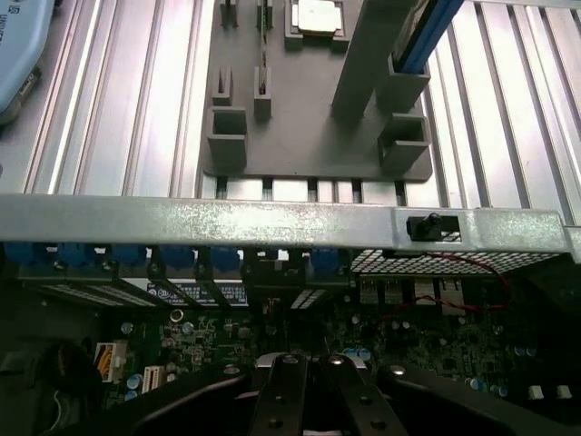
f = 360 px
**Question:** Does the surface at (45, 199) fall at a range of less than 6 cm from the camera? (Y/N)
**Answer:** N.

**Question:** Estimate the distance between the camera and the surface at (138, 98).
**Answer:** 33.6 cm.

**Question:** what is distance of the surface at (96, 44) to the camera
**Answer:** 35.3 cm.

**Question:** what's the real distance the surface at (138, 98) to the surface at (260, 323)
**Answer:** 24.0 cm.

**Question:** What is the distance between the camera and the surface at (341, 115)?
**Answer:** 33.8 cm.

**Question:** What's the camera's distance to the surface at (510, 54)?
**Answer:** 39.3 cm.

**Question:** What distance is the surface at (260, 323) from the camera at?
**Answer:** 25.6 cm.

**Question:** How far away does the surface at (462, 154) sit from the point where this was shot?
**Answer:** 34.3 cm.

